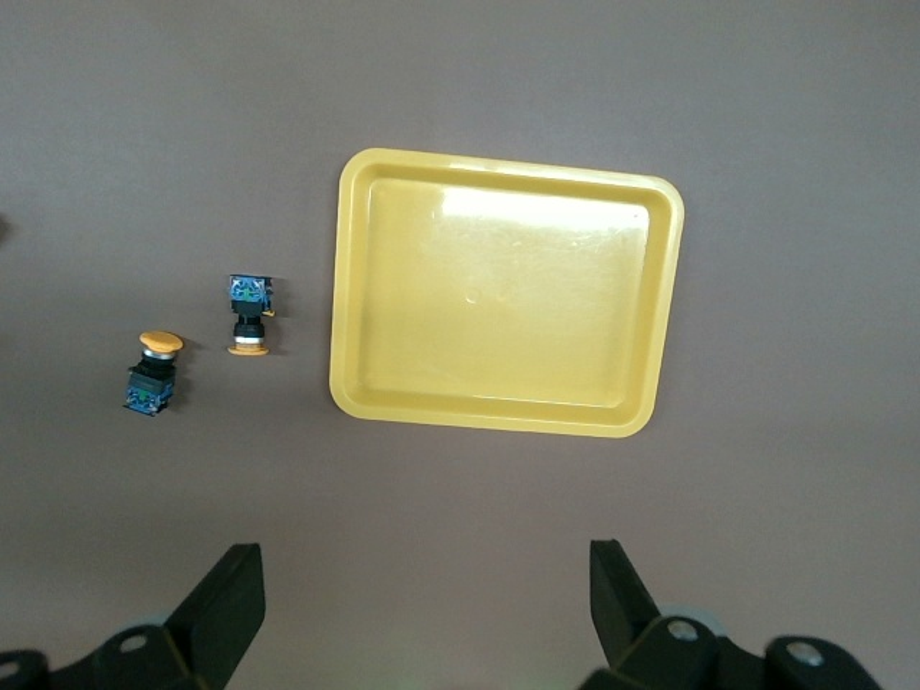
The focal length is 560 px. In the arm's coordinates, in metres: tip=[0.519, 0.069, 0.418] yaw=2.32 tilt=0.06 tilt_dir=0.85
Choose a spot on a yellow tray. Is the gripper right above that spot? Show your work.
Yellow tray: at (503, 302)
Going straight down, the gripper lands at: (446, 334)
Gap right in the image ≈ 0.060 m
Gap up in the image ≈ 0.032 m
Image right, in the arm's axes = (cos(yaw), sin(yaw)) = (cos(2.32), sin(2.32)) = (-0.681, 0.732)
Image up, in the arm's axes = (-sin(yaw), cos(yaw)) = (-0.732, -0.681)
Move = gap right × image right + gap up × image up = 0.060 × (-0.681, 0.732) + 0.032 × (-0.732, -0.681) = (-0.064, 0.022) m
New position = tip + move = (0.519, 0.069) + (-0.064, 0.022) = (0.455, 0.091) m
Length of the move = √((-0.064)² + 0.022²) = 0.068 m
Lined up (within 0.02 m)? 0.068 ≥ 0.02, so no
